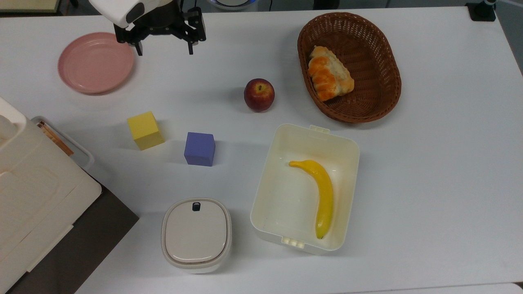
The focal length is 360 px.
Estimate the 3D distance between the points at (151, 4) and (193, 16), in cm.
10.9
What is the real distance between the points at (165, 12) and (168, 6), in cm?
1.2
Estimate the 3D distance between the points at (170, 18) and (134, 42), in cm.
11.3
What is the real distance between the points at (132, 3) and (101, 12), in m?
0.04
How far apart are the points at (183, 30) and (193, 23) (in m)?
0.03
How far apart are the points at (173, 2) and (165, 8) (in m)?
0.02
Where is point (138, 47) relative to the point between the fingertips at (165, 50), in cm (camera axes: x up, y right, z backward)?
-0.5, -4.1, 3.4
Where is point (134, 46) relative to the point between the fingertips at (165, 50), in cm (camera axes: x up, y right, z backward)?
-0.2, -4.8, 3.1
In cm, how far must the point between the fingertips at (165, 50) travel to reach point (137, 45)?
5.8
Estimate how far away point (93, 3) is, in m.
0.49
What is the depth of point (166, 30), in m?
0.61
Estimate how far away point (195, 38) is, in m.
0.66
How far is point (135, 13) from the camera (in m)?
0.50
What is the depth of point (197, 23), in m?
0.61
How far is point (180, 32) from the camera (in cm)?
62.8
